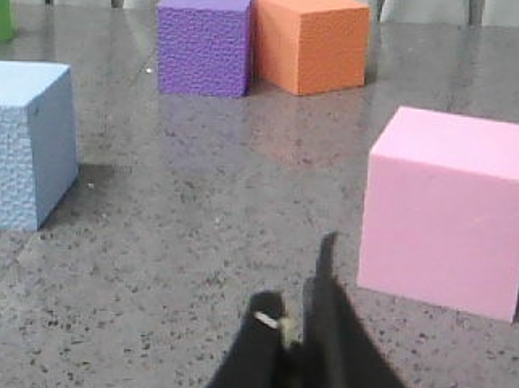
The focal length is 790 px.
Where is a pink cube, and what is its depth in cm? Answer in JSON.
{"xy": [453, 179], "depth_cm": 29.5}
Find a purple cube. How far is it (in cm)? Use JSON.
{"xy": [202, 23], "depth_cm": 52.6}
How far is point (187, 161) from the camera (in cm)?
43.8
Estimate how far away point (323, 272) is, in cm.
12.3
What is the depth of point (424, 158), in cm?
29.8
